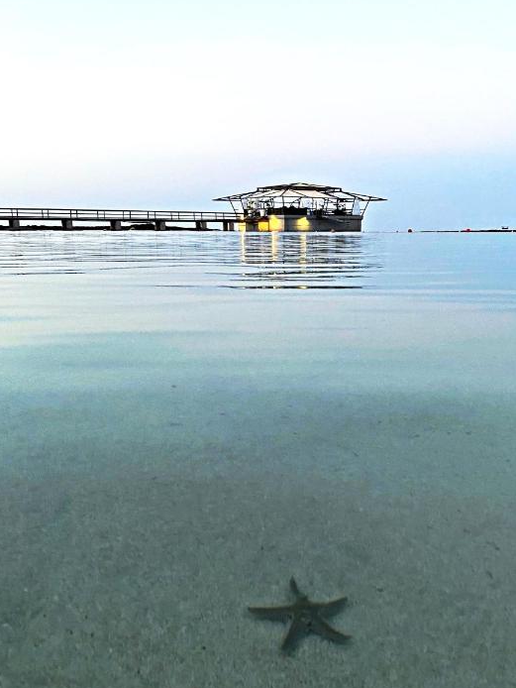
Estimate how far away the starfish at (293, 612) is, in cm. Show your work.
Edges: (246, 608), (345, 608)
Real span ≈ 33.5 cm
Span in pixels = 345 - 246 = 99 px
Focal length ≈ 640 px
Distance from the camera = focal length · real span / span in pixels = 640 · 33.5 / 99 = 216.6 cm
